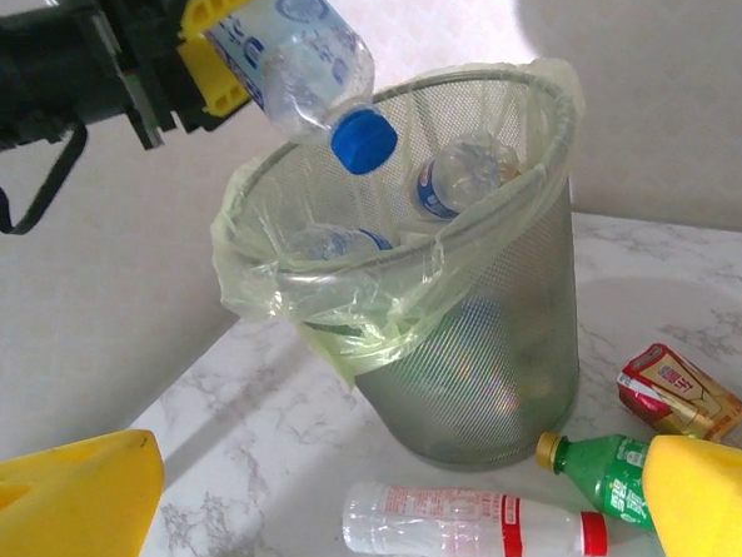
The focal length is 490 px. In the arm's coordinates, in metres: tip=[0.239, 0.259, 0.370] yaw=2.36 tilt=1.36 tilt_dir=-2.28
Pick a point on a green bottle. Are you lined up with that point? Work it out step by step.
Green bottle: pixel (604, 466)
Going straight down, the gripper lands: below the image
Gap right in the image ≈ 0.061 m
Gap up in the image ≈ 0.152 m
Image right, in the arm's axes = (cos(yaw), sin(yaw)) = (cos(2.36), sin(2.36)) = (-0.710, 0.704)
Image up, in the arm's axes = (-sin(yaw), cos(yaw)) = (-0.704, -0.710)
Move = gap right · image right + gap up · image up = 0.061 · (-0.710, 0.704) + 0.152 · (-0.704, -0.710) = (-0.150, -0.065) m
Target = tip + move = (0.239, 0.259) + (-0.150, -0.065) = (0.089, 0.194) m
Length of the move = √((-0.150)² + (-0.065)²) = 0.163 m
Lined up (within 0.02 m)? 0.163 ≥ 0.02, so no
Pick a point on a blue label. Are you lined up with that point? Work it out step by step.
Blue label: pixel (429, 199)
Going straight down, the gripper lands: below the image
Gap right in the image ≈ -0.019 m
Gap up in the image ≈ 0.310 m
Image right, in the arm's axes = (cos(yaw), sin(yaw)) = (cos(2.36), sin(2.36)) = (-0.710, 0.704)
Image up, in the arm's axes = (-sin(yaw), cos(yaw)) = (-0.704, -0.710)
Move = gap right · image right + gap up · image up = -0.019 · (-0.710, 0.704) + 0.310 · (-0.704, -0.710) = (-0.205, -0.233) m
Target = tip + move = (0.239, 0.259) + (-0.205, -0.233) = (0.034, 0.026) m
Length of the move = √((-0.205)² + (-0.233)²) = 0.310 m
Lined up (within 0.02 m)? 0.310 ≥ 0.02, so no
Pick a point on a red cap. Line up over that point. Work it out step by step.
Red cap: pixel (593, 525)
Going straight down, the gripper lands: below the image
Gap right in the image ≈ 0.041 m
Gap up in the image ≈ 0.124 m
Image right, in the arm's axes = (cos(yaw), sin(yaw)) = (cos(2.36), sin(2.36)) = (-0.710, 0.704)
Image up, in the arm's axes = (-sin(yaw), cos(yaw)) = (-0.704, -0.710)
Move = gap right · image right + gap up · image up = 0.041 · (-0.710, 0.704) + 0.124 · (-0.704, -0.710) = (-0.116, -0.059) m
Target = tip + move = (0.239, 0.259) + (-0.116, -0.059) = (0.123, 0.200) m
Length of the move = √((-0.116)² + (-0.059)²) = 0.130 m
Lined up before moving (within 0.02 m)? 0.130 ≥ 0.02, so no
